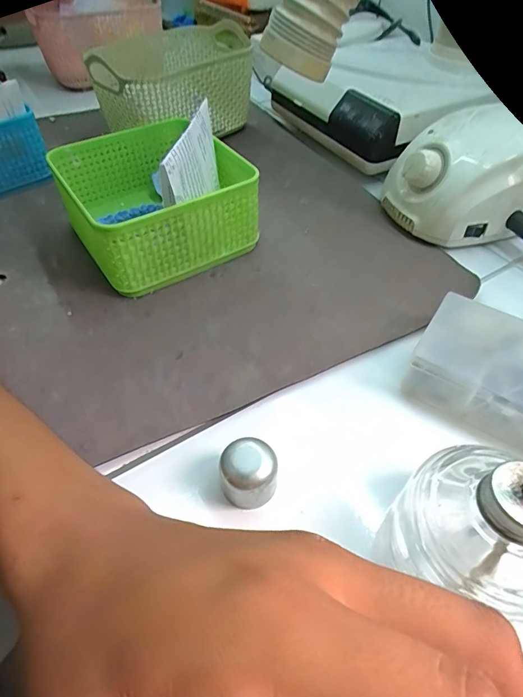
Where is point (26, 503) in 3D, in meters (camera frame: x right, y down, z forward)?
(-0.080, 0.053, 0.145)

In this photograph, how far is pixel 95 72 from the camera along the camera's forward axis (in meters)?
0.400

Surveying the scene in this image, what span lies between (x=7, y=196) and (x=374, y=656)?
468 millimetres

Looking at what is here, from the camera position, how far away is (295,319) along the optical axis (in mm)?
308

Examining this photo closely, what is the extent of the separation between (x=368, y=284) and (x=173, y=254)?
0.490 ft

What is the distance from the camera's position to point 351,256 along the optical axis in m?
0.349

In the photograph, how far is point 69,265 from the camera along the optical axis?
34.8cm

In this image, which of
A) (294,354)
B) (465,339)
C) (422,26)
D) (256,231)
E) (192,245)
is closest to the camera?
(465,339)

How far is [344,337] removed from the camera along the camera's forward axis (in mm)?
296

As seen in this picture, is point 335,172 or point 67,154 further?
point 335,172

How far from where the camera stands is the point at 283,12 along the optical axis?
1.102ft

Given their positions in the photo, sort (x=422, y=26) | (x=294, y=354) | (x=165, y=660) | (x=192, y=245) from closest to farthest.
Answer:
(x=165, y=660) → (x=294, y=354) → (x=192, y=245) → (x=422, y=26)

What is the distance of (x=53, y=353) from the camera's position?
0.282 meters

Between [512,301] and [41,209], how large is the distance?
413 millimetres

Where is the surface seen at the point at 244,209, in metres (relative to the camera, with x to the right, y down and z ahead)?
(-0.013, -0.106, 0.322)

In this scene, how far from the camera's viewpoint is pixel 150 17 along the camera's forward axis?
0.571m

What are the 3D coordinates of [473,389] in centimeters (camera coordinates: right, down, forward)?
(12.2, 2.3, 24.4)

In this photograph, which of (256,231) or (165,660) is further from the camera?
(256,231)

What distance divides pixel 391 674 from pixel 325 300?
258mm

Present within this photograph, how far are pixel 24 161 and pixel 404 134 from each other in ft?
1.151

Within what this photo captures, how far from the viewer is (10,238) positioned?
370 mm

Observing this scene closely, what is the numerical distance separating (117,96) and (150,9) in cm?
26.7

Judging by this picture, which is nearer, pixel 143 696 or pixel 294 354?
pixel 143 696
